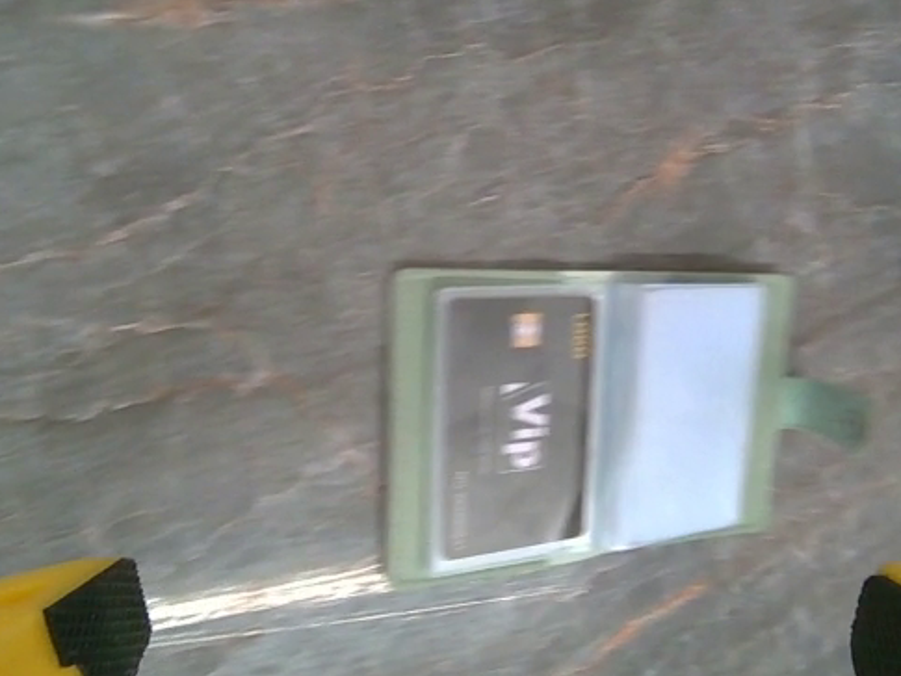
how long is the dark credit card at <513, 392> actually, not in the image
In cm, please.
At its longest, the dark credit card at <513, 392> measures roughly 8.5cm.
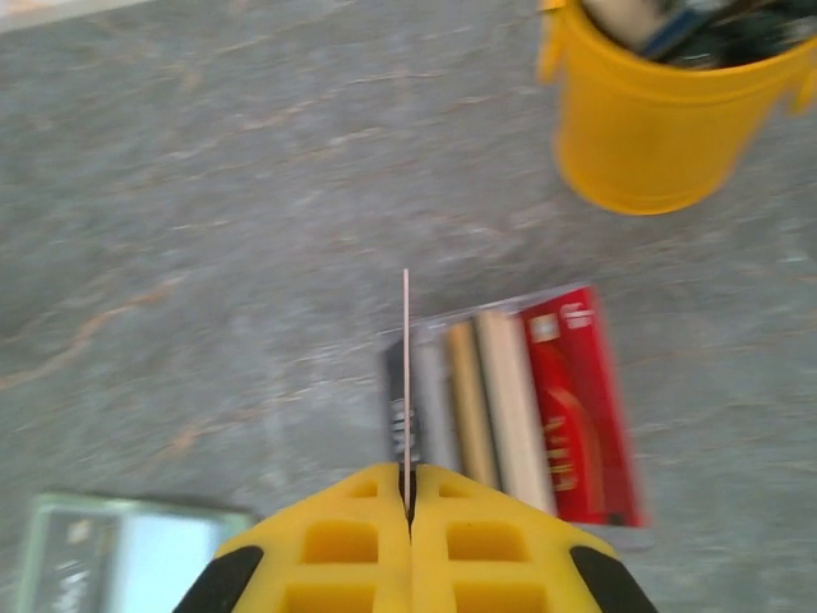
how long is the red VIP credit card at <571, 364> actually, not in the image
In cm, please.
At its longest, the red VIP credit card at <571, 364> measures roughly 9.0cm.
